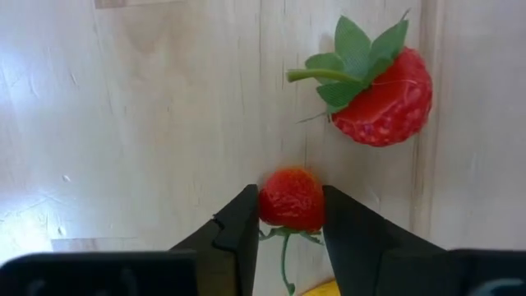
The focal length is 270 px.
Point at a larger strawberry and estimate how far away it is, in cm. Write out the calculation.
Pixel: (375, 91)
Endpoints: (335, 37), (424, 124)
Span in pixels = sqrt((424 - 335)**2 + (124 - 37)**2) = 124 px
Physical span ~ 3.7 cm
Distance from the camera = focal length * physical span / span in pixels = 270 * 3.7 / 124 = 8.1 cm
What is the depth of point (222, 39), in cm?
9.9
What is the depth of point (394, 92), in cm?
7.3
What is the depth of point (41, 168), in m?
0.116
